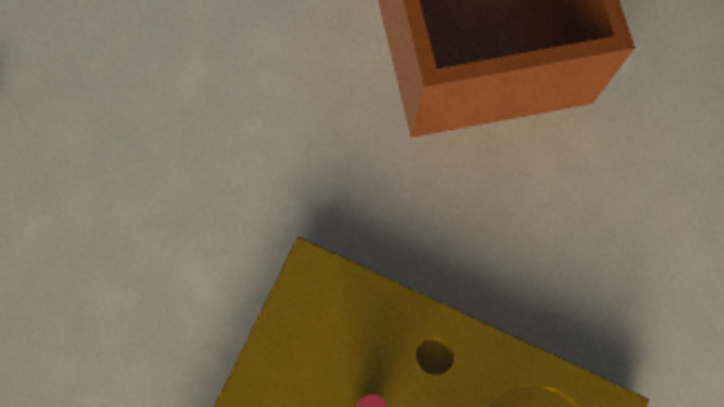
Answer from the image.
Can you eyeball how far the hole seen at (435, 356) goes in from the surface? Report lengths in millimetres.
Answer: ~8 millimeters
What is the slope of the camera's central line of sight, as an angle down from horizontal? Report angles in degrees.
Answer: ~75 degrees
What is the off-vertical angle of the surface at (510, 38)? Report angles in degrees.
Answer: ~90 degrees
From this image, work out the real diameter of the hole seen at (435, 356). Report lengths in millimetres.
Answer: ~12 millimeters
